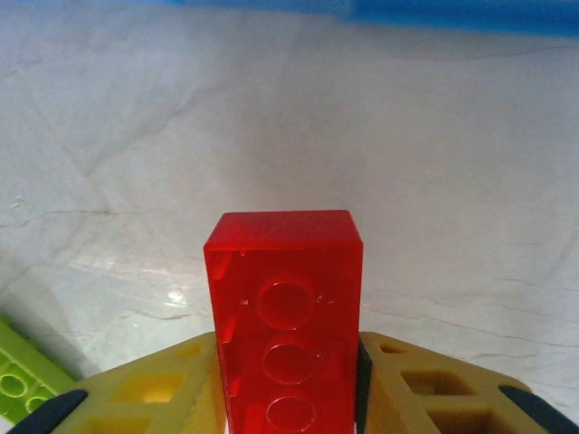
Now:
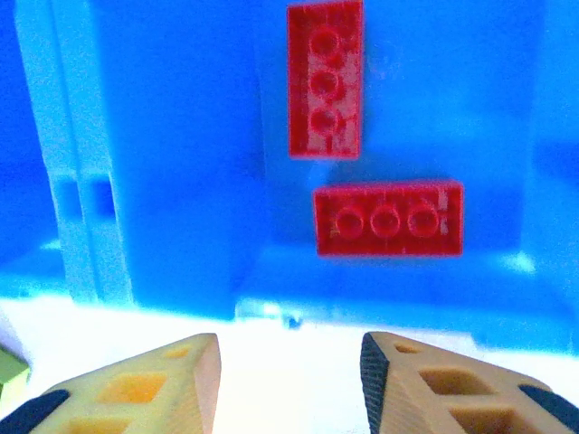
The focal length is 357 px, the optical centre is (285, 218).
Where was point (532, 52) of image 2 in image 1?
out of view
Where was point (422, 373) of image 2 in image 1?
on the gripper
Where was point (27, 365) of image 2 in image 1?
out of view
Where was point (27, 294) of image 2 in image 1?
out of view
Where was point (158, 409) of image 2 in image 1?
on the gripper
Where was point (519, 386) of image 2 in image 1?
on the gripper
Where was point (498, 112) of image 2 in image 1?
out of view
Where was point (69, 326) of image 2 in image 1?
out of view
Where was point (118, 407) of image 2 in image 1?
on the gripper
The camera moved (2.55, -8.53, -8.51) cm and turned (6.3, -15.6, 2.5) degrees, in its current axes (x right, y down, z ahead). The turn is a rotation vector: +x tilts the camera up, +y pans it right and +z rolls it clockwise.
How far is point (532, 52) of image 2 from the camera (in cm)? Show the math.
Match in image 1: out of view, so can't triangulate
Depth by eye ≈ 14.9 cm
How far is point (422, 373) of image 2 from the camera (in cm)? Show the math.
Match in image 1: it moves with the camera, so can't triangulate
Depth by eye ≈ 6.9 cm
